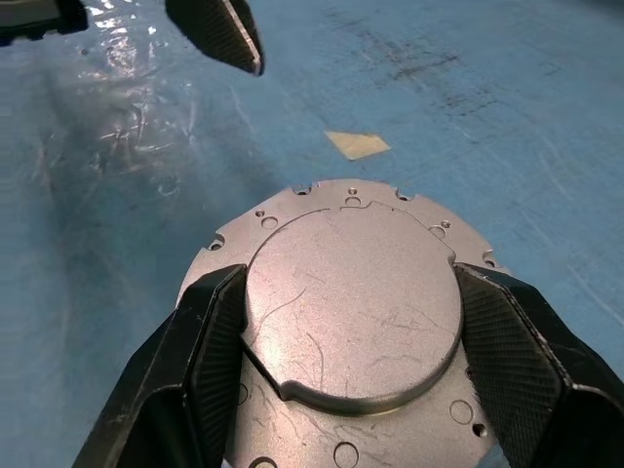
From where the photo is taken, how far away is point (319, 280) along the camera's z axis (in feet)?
0.319

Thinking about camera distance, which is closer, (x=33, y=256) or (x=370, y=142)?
(x=33, y=256)

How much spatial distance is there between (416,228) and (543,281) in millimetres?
79

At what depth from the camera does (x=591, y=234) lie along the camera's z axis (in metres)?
0.166

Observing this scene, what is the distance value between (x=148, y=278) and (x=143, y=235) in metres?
0.024

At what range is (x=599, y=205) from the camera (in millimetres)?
177

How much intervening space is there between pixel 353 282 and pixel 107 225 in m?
0.125

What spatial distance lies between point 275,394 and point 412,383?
29 millimetres

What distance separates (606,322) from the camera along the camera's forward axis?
0.460ft

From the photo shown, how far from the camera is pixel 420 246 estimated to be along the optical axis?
0.103 m

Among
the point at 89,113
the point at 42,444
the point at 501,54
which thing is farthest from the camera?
the point at 501,54

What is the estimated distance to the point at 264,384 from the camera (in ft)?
0.281

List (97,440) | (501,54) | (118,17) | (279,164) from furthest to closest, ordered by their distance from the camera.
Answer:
(118,17), (501,54), (279,164), (97,440)

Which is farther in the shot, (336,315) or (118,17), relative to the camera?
(118,17)

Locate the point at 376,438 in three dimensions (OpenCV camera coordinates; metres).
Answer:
(0.014, 0.040, 0.077)

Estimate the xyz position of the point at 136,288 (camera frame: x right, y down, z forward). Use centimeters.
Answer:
(-6.7, 2.0, 14.9)

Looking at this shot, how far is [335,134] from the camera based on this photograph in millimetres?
211

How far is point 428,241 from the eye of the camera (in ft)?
0.343

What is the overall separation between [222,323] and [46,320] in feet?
0.332

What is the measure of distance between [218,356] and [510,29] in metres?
0.336

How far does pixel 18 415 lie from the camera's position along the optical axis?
0.120 metres

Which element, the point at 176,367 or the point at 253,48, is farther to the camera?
the point at 253,48

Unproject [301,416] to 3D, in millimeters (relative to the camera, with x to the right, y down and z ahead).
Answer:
(-1, 38, 80)
